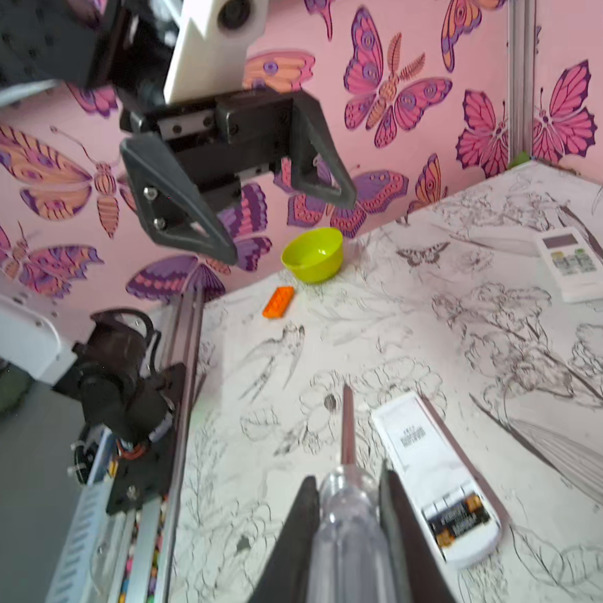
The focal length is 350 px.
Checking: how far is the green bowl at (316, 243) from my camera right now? In this image, the depth of the green bowl at (316, 243) is roughly 62.7 centimeters.
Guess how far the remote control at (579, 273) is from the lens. The remote control at (579, 273) sits 41.9 centimeters from the camera.
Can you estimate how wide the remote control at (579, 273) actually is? In reality, the remote control at (579, 273) is 6.1 centimeters wide.
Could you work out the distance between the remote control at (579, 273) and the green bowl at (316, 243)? The direct distance between the remote control at (579, 273) and the green bowl at (316, 243) works out to 40.1 centimeters.
